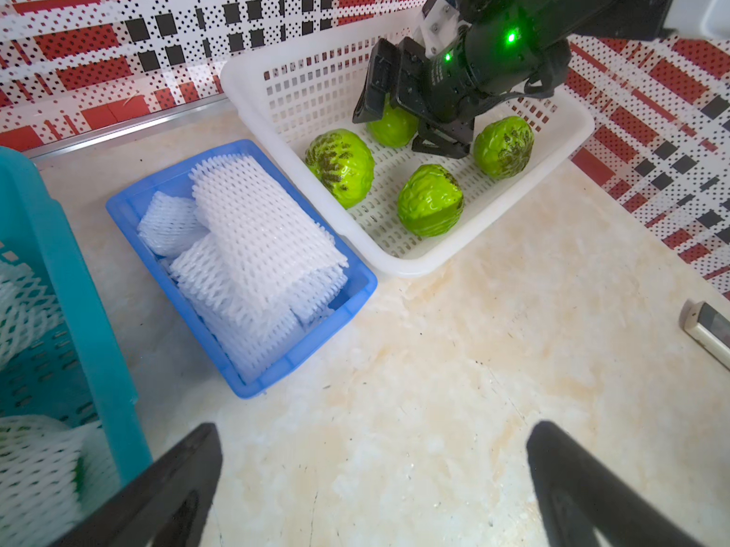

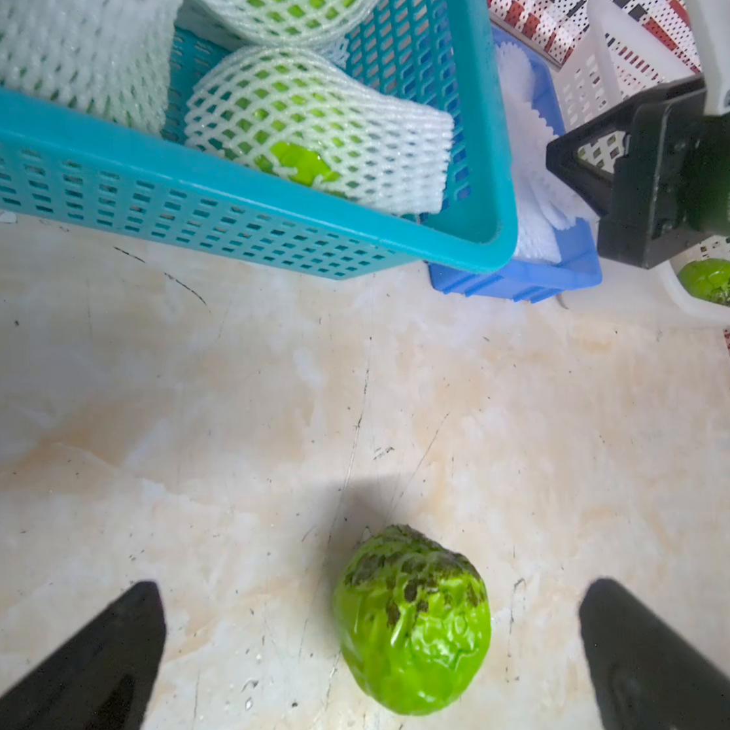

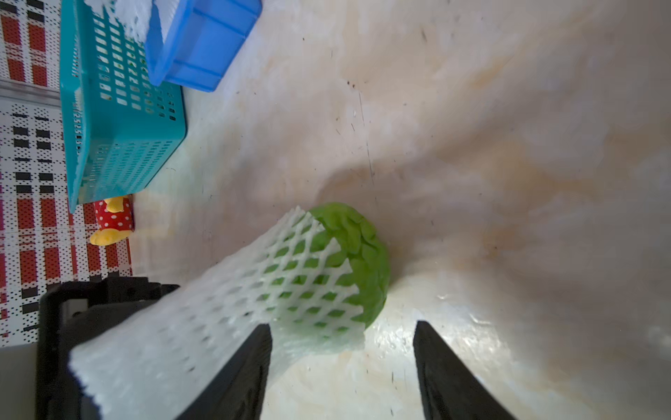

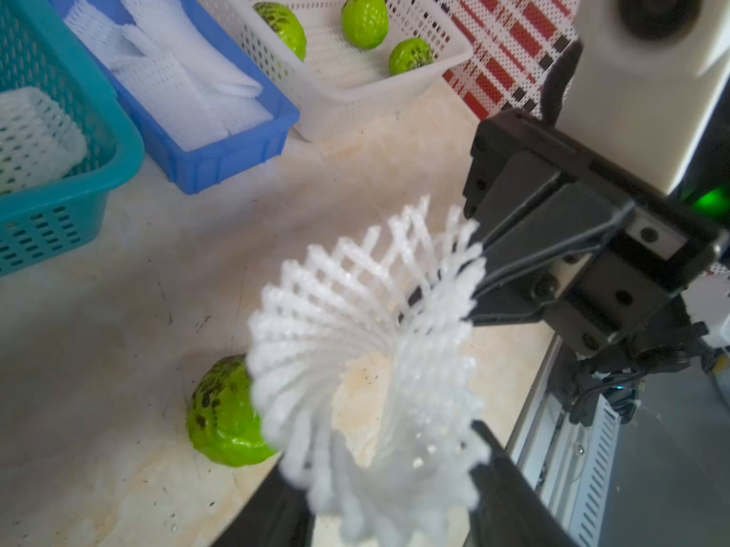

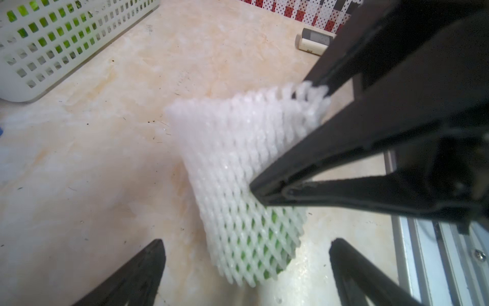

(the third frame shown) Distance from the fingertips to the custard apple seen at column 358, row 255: 3.9 centimeters.
